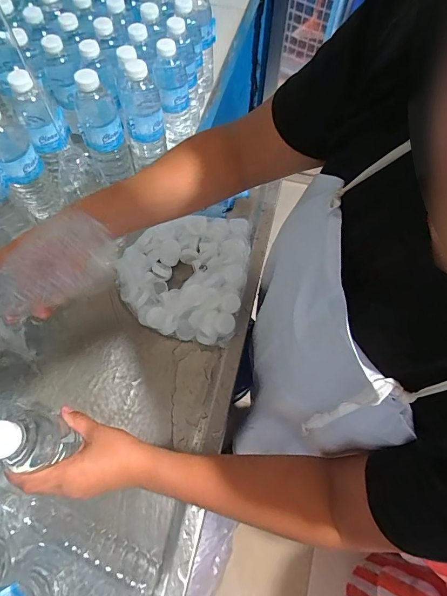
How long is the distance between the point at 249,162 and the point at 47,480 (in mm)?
404

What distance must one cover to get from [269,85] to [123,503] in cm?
164.1

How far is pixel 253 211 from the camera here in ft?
2.20

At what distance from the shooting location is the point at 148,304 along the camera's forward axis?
563mm

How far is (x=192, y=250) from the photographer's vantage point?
0.60 m

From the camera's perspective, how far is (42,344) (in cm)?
55.4

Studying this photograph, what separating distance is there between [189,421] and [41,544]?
22.4 centimetres

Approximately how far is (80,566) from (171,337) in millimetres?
302

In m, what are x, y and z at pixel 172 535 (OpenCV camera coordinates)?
(-0.064, 0.298, 0.455)

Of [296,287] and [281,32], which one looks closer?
[296,287]

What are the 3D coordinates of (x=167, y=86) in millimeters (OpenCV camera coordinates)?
(-96, -363, 623)

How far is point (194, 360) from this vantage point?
55.0 centimetres

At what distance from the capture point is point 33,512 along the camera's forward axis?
0.46 meters

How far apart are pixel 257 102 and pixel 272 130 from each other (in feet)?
4.33

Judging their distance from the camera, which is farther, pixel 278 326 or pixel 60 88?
pixel 60 88

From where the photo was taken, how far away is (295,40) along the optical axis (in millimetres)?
2060

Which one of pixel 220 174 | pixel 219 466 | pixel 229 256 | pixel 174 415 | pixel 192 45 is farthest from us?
pixel 192 45

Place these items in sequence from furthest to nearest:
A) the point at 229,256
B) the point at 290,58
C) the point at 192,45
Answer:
the point at 290,58 → the point at 192,45 → the point at 229,256

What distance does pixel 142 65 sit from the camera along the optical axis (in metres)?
0.51

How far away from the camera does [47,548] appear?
0.44 m

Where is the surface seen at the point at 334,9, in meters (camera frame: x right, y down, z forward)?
(0.559, -1.446, 1.821)

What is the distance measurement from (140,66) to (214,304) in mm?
349

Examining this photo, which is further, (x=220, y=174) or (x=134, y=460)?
(x=220, y=174)
